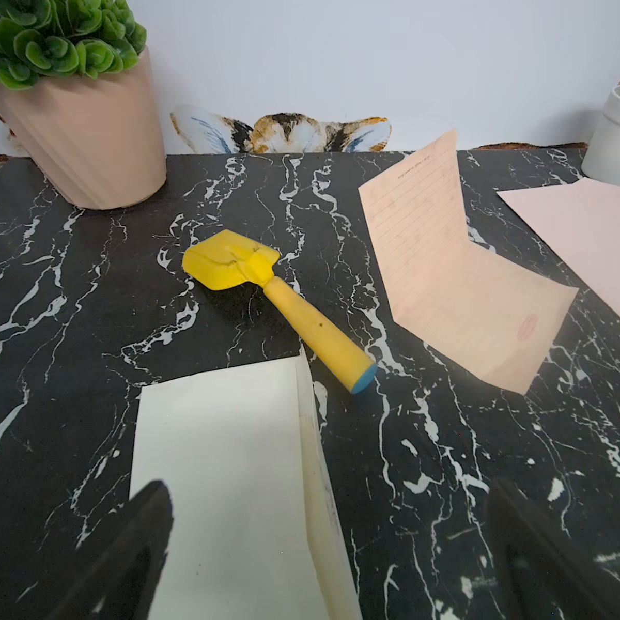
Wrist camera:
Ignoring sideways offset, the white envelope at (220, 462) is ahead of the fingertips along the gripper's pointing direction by 8.0cm.
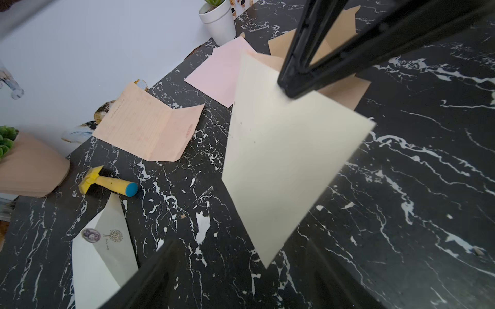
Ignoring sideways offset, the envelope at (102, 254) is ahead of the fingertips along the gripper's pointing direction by 8.8cm.
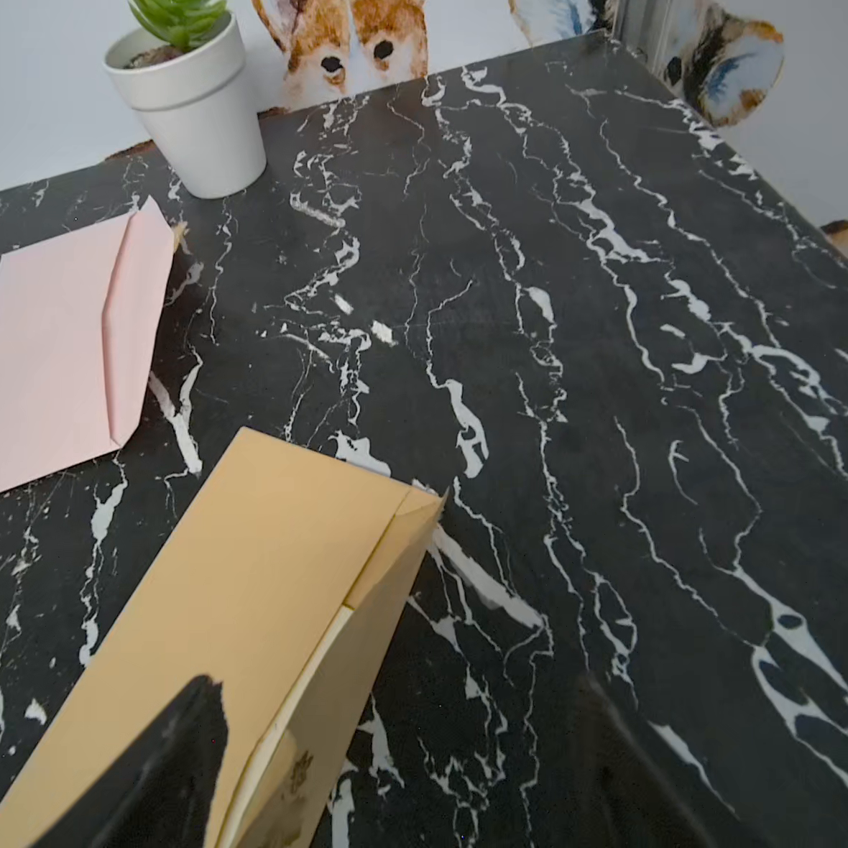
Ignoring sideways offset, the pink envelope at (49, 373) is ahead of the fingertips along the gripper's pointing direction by 20.9cm.
